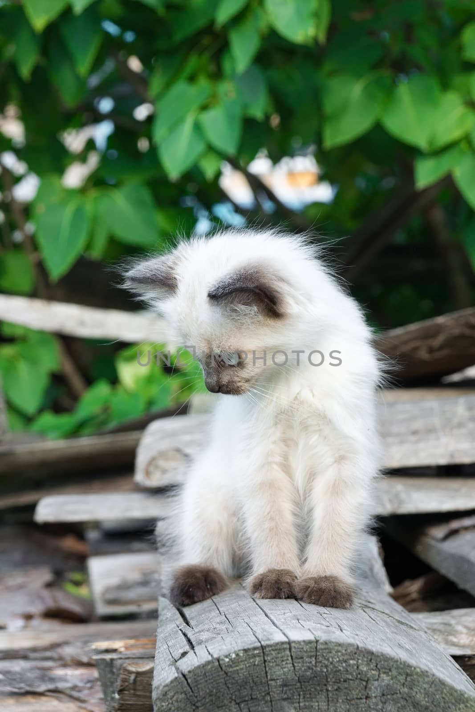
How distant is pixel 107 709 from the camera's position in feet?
7.59

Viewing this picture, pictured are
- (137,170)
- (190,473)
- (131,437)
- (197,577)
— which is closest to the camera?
(197,577)

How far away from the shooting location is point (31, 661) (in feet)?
9.09

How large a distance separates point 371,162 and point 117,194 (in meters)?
2.30

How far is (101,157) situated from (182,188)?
29.6 inches

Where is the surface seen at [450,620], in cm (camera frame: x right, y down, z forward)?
(74, 92, 256)

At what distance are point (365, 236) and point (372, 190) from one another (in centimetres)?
134

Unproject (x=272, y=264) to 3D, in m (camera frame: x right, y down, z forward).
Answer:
(0.11, -0.29, 2.32)

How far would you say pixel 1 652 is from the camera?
285 centimetres

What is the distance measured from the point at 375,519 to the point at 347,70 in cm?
327

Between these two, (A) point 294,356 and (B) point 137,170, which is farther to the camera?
(B) point 137,170

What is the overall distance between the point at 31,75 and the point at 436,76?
3.03 meters

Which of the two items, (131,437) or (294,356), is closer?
(294,356)

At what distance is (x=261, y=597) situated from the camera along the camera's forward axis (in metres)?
2.16

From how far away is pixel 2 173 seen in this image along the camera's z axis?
6461 millimetres

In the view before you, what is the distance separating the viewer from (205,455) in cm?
284

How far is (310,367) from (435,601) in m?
1.42

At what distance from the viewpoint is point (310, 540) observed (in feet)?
7.97

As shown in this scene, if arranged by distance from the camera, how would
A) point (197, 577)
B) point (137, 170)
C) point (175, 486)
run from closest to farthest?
1. point (197, 577)
2. point (175, 486)
3. point (137, 170)

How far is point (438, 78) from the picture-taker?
16.7ft

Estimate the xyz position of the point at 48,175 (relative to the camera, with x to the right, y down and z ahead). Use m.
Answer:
(-1.45, -1.39, 5.65)

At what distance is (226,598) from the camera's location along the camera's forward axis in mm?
2266

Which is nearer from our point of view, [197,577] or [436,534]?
[197,577]
